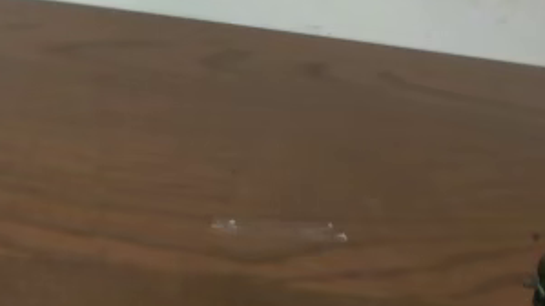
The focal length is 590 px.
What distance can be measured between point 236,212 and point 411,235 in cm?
10.9

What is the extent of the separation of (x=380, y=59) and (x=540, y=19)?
18.1 centimetres

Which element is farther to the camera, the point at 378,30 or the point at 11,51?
the point at 378,30

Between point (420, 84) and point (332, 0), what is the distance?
12.7cm

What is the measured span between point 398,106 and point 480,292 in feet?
0.662

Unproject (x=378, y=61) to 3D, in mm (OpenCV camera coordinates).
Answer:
(101, -90, 578)

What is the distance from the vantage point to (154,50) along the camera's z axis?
0.527m

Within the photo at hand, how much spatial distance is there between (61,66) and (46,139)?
108mm

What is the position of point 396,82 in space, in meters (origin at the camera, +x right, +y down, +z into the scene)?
(0.112, -0.065, 0.546)

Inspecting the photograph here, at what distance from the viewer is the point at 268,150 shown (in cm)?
42.7

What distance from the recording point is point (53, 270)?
0.308 metres

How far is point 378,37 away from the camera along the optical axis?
62.3 centimetres

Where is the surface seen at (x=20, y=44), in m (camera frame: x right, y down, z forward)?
(-0.222, -0.096, 0.501)

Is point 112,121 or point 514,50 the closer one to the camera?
point 112,121

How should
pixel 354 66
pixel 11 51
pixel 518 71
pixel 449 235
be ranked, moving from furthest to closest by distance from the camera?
pixel 518 71, pixel 354 66, pixel 11 51, pixel 449 235

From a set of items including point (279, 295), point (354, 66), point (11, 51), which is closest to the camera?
point (279, 295)

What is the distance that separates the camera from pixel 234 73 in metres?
0.513

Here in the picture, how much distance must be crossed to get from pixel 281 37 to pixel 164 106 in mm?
183

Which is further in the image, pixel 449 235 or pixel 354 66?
pixel 354 66

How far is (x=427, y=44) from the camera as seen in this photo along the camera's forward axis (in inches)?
24.84

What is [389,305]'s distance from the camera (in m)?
0.328

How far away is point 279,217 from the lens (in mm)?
370

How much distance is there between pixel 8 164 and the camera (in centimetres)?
36.9
